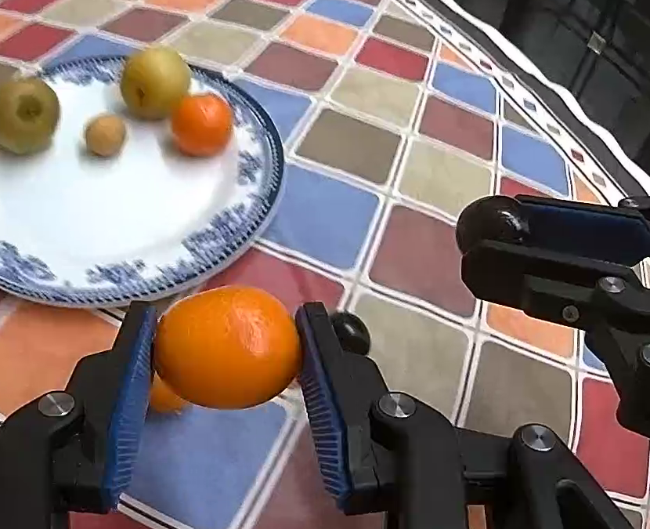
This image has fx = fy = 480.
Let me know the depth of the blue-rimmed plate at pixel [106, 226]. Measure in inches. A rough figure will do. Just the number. 10
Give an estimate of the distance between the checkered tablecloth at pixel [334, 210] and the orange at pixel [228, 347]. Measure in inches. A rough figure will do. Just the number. 8
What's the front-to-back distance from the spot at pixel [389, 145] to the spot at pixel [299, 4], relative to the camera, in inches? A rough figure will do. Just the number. 5
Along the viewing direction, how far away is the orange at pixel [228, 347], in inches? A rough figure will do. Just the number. 4
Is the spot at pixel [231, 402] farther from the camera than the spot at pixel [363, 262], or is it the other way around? spot at pixel [363, 262]
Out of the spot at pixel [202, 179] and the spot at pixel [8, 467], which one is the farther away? spot at pixel [202, 179]
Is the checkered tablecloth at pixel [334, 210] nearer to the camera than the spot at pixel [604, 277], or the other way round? spot at pixel [604, 277]
